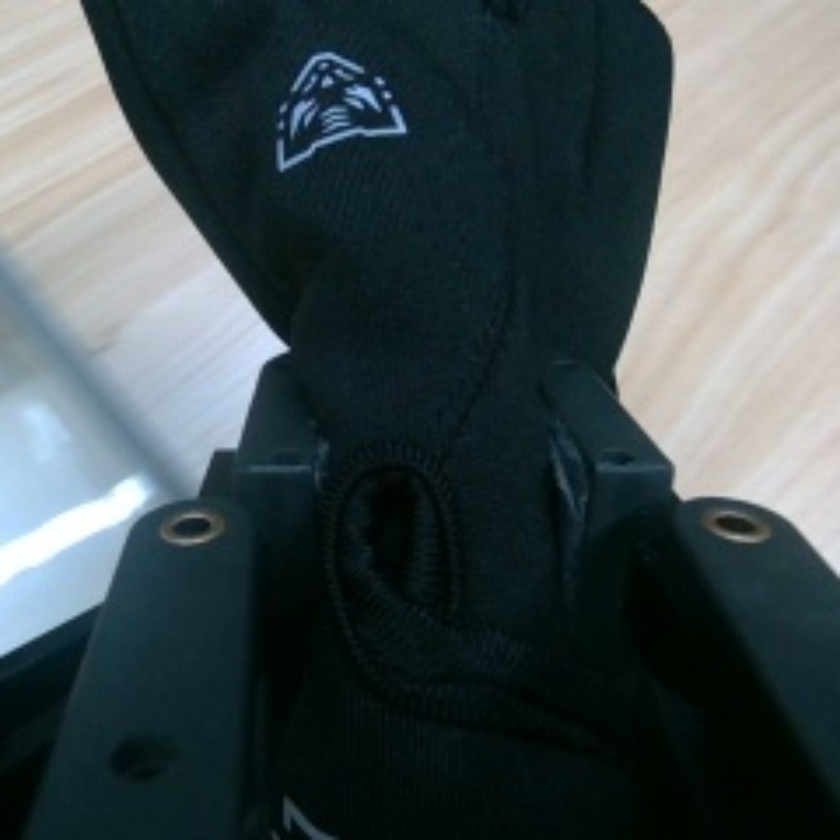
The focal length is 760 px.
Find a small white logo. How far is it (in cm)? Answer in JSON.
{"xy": [341, 106], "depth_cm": 10.2}
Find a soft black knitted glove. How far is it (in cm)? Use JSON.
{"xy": [404, 148], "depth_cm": 10.0}
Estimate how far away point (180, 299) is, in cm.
27.0
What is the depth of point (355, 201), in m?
0.097
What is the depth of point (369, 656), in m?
0.083
